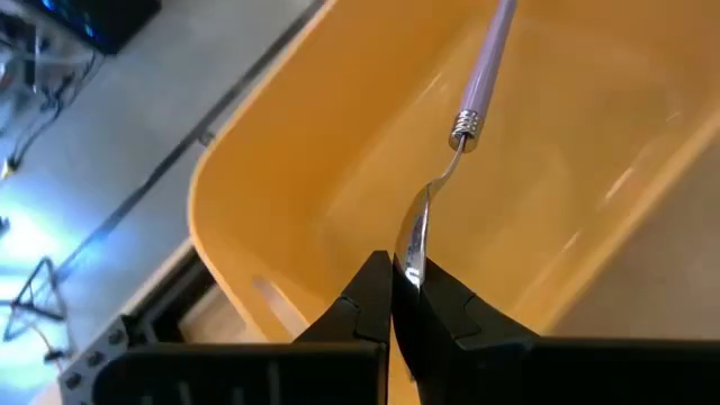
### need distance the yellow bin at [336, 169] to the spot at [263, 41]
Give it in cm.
Around 171.2 cm.

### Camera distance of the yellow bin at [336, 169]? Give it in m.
0.196 m from the camera.

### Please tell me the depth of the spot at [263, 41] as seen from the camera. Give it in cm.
167.4 cm.

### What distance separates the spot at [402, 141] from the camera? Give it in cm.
The depth is 19.9 cm.

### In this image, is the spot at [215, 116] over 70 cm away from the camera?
Yes.

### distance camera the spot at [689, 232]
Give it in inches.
Roughly 5.6 in.

